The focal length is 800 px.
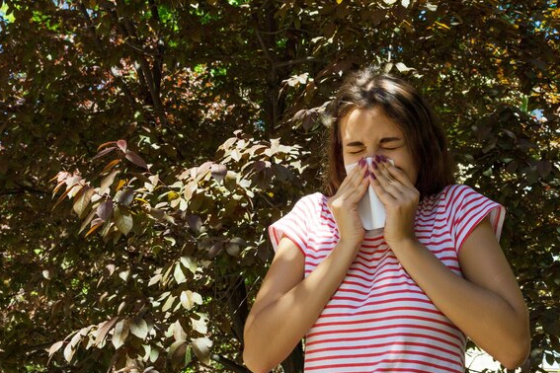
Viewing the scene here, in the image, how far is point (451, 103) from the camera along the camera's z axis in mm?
5120

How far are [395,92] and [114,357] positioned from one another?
5.81 feet

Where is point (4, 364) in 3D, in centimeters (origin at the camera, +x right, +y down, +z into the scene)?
(-147, 95, 423)

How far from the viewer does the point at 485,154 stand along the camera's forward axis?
13.0ft

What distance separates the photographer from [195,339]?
2.86m

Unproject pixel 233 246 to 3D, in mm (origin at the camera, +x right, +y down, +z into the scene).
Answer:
(-176, 226, 3021)

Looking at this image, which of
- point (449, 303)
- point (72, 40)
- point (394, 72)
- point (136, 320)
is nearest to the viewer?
point (449, 303)

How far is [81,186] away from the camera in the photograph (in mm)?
2794

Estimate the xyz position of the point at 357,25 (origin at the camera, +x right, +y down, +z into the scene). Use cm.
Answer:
(36, -76, 377)

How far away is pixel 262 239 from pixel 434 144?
5.72ft

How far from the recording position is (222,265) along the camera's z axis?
3323 mm

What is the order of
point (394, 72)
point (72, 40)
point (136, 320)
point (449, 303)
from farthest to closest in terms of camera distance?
point (72, 40) > point (394, 72) > point (136, 320) > point (449, 303)

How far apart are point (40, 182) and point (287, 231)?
151 inches

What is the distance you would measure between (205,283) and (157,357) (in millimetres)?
444

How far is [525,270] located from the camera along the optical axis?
388cm

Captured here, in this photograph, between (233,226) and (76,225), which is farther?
(76,225)

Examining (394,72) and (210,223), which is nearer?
(210,223)

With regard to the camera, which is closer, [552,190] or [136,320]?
[136,320]

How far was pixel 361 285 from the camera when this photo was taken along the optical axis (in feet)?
5.05

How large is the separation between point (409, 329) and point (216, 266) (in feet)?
7.06

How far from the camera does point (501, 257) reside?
1.51 meters

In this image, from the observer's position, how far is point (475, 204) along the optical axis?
156cm

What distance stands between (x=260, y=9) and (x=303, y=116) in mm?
1450
